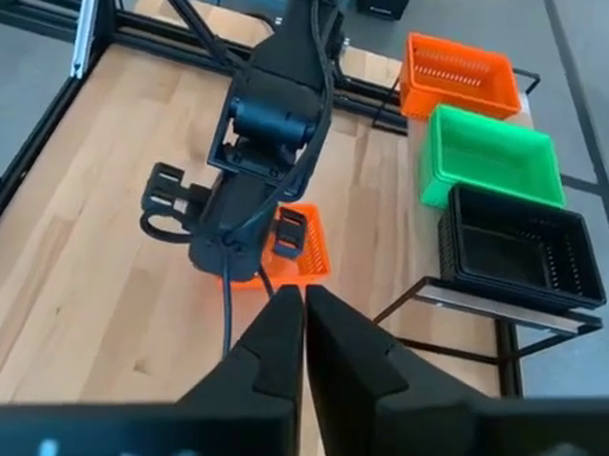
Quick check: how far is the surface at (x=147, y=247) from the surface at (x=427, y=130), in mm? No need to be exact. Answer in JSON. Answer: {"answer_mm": 408}
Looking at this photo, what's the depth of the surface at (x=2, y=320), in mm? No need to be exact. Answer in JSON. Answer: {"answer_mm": 501}
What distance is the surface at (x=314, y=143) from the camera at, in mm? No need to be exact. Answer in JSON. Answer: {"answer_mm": 350}
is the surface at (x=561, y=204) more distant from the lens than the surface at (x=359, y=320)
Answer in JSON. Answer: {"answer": true}
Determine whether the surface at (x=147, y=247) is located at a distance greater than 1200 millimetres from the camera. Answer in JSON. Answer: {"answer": false}
